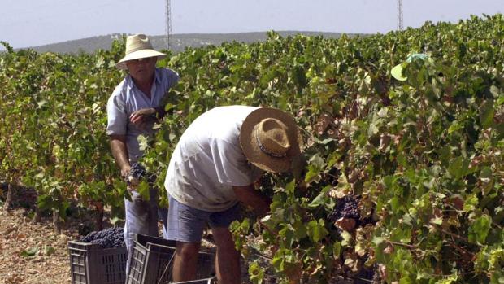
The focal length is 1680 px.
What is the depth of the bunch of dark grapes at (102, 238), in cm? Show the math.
Edge pixels: (79, 239), (124, 236)
Physical span ~ 28.1 cm
Span in pixels = sqrt((124 - 79)**2 + (239 - 236)**2) = 45 px
Distance = focal length * physical span / span in pixels = 1680 * 28.1 / 45 = 1049.1 cm
